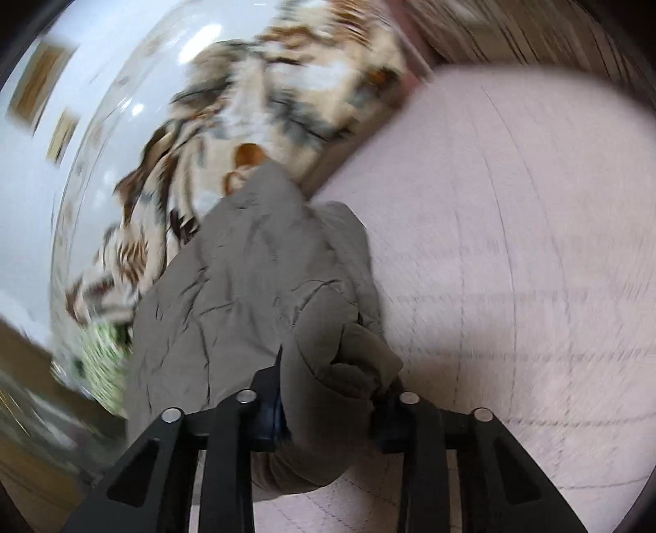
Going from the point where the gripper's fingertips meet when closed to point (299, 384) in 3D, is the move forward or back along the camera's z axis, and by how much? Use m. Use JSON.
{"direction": "back", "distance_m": 0.052}

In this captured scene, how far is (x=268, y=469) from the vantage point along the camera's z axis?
8.5cm

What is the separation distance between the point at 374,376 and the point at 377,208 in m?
0.199

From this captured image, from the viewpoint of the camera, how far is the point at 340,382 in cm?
7.8

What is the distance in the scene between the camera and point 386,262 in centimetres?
20.4

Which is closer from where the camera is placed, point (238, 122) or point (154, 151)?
point (238, 122)

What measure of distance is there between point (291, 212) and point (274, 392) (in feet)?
0.504

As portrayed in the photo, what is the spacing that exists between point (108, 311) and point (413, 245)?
60.4 centimetres

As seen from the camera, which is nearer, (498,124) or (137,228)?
(498,124)

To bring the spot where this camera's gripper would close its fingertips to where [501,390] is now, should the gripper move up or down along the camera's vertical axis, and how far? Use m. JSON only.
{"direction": "down", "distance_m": 0.020}

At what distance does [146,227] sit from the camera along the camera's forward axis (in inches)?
16.81

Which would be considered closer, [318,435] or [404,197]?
[318,435]

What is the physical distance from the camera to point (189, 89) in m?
0.356

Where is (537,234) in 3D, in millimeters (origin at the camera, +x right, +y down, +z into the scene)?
(136, -31, 115)

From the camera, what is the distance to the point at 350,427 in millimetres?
77

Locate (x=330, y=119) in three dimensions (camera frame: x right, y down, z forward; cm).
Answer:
(0.9, -21.6, 28.3)

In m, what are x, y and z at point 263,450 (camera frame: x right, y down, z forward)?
(-0.019, 0.054, 0.066)

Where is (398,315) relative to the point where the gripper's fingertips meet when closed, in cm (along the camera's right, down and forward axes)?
(5.2, -1.3, 4.4)

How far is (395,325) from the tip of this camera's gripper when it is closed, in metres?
0.065

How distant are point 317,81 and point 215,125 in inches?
7.28

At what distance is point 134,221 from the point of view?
0.439 metres

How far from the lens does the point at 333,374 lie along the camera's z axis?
0.078 m

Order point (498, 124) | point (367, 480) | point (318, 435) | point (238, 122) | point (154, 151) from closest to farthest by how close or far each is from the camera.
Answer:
point (318, 435), point (367, 480), point (498, 124), point (238, 122), point (154, 151)

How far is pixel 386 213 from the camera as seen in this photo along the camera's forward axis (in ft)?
0.758

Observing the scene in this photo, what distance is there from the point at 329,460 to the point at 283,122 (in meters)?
0.354

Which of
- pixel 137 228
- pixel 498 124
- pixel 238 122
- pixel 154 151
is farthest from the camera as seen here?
pixel 137 228

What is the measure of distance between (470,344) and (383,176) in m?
0.210
